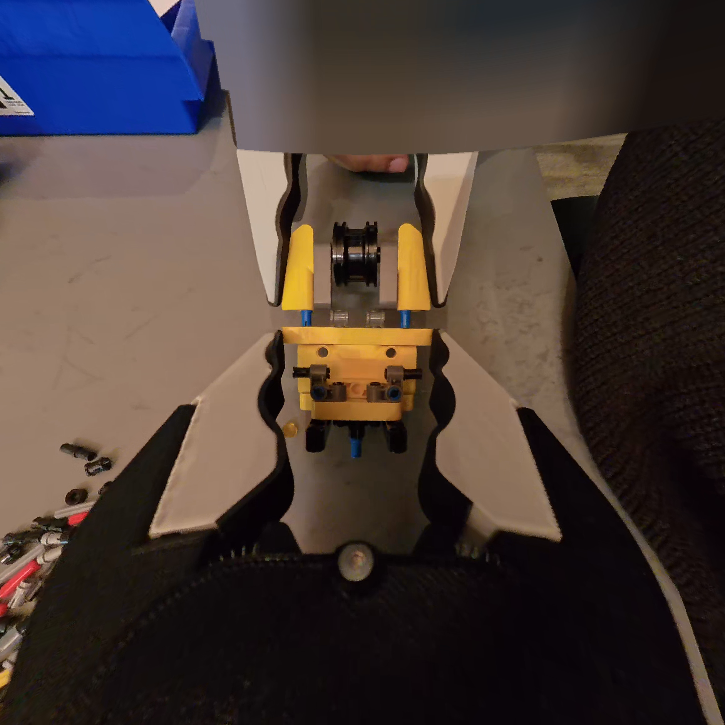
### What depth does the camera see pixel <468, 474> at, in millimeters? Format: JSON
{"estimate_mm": 71}

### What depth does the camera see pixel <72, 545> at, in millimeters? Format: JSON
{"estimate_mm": 57}

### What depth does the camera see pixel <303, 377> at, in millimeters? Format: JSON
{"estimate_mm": 134}

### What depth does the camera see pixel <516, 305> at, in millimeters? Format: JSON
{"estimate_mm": 198}

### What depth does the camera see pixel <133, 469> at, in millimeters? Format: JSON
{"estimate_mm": 71}

